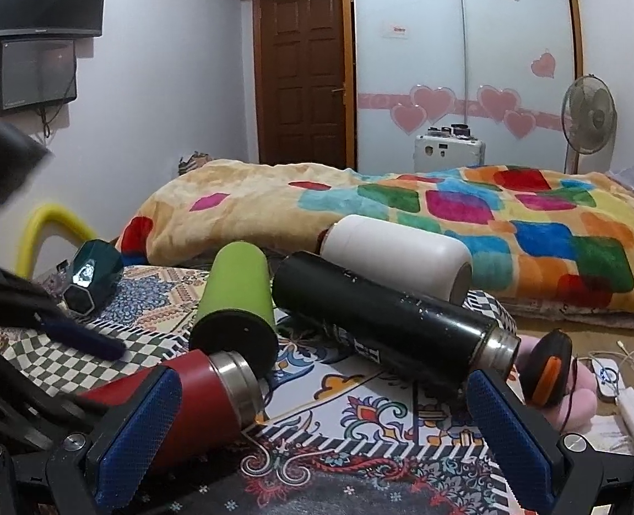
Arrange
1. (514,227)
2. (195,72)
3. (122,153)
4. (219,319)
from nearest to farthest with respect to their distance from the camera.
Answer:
(219,319) → (514,227) → (122,153) → (195,72)

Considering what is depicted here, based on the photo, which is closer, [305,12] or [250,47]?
[305,12]

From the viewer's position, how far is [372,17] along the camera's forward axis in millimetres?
1745

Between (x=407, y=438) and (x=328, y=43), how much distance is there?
9.418 ft

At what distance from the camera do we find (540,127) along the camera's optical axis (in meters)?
1.697

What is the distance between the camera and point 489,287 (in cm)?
57.1

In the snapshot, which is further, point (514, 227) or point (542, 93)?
point (542, 93)

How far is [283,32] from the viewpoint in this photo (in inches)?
95.55

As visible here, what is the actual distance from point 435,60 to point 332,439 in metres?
2.176

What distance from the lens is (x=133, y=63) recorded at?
1411 mm

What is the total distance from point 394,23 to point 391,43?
147mm

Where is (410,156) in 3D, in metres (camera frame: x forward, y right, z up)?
(2.050, 0.591, 0.646)

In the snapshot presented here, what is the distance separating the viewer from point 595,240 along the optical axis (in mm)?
580

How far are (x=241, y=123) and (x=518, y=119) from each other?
2.163 metres

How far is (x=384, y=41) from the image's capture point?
5.887 feet

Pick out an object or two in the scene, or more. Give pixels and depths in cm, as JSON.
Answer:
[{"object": "white cup", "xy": [393, 253], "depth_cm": 28.6}, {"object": "black cup", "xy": [387, 329], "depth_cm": 22.2}, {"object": "colourful blanket", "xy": [442, 218], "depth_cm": 69.0}, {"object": "green cup", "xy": [236, 296], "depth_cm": 23.9}]

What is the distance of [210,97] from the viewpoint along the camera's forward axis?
7.229 ft

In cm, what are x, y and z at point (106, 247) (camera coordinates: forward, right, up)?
(37.8, -27.0, 1.7)
